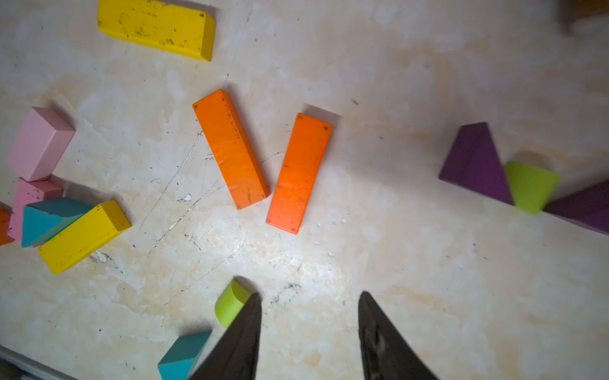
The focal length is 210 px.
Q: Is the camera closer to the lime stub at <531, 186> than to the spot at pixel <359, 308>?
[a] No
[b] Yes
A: a
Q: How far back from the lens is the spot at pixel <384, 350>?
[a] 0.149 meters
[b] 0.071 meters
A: b
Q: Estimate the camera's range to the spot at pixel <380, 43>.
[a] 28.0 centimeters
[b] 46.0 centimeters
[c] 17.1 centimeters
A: c
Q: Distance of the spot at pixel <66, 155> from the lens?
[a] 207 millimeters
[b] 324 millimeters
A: a
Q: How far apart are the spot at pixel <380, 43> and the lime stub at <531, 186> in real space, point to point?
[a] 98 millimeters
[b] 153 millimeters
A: b
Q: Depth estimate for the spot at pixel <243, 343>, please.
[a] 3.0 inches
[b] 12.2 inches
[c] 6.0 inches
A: a
